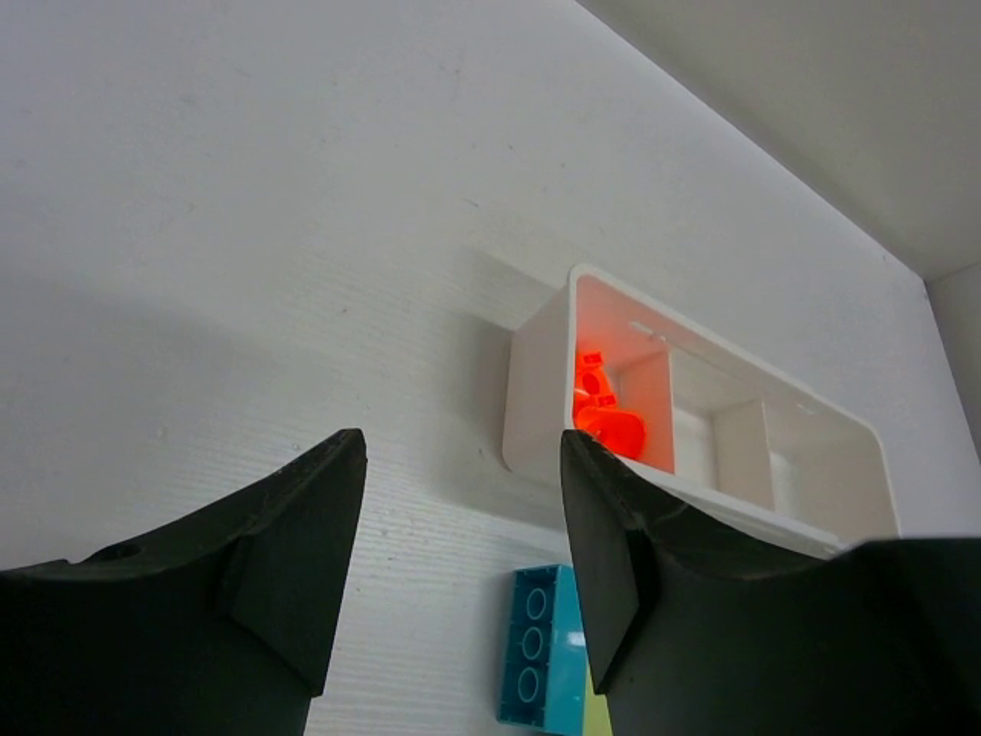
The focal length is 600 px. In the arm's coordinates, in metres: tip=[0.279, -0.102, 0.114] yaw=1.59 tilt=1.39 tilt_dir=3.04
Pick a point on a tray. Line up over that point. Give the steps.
Tray: at (537, 384)
Spot straight below the gripper: (319, 526)
Offset right in the image ≈ 0.080 m
Offset up in the image ≈ 0.067 m
Image right, in the arm's axes = (cos(yaw), sin(yaw)) = (cos(1.59), sin(1.59)) = (-0.019, 1.000)
Image up, in the arm's axes = (-sin(yaw), cos(yaw)) = (-1.000, -0.019)
Move = offset right × image right + offset up × image up = 0.080 × (-0.019, 1.000) + 0.067 × (-1.000, -0.019) = (-0.069, 0.079) m
New position = tip + move = (0.279, -0.102) + (-0.069, 0.079) = (0.210, -0.023) m
Distance to move = √((-0.069)² + 0.079²) = 0.105 m
Lined up to begin with (within 0.02 m)? 0.105 ≥ 0.02, so no
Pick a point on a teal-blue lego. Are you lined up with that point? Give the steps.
Teal-blue lego: at (537, 663)
Spot straight below the gripper: (319, 526)
Offset right in the image ≈ 0.091 m
Offset up in the image ≈ -0.049 m
Image right, in the arm's axes = (cos(yaw), sin(yaw)) = (cos(1.59), sin(1.59)) = (-0.019, 1.000)
Image up, in the arm's axes = (-sin(yaw), cos(yaw)) = (-1.000, -0.019)
Move = offset right × image right + offset up × image up = 0.091 × (-0.019, 1.000) + (-0.049) × (-1.000, -0.019) = (0.047, 0.092) m
New position = tip + move = (0.279, -0.102) + (0.047, 0.092) = (0.326, -0.010) m
Distance to move = √(0.047² + 0.092²) = 0.103 m
Lined up (within 0.02 m)? 0.103 ≥ 0.02, so no
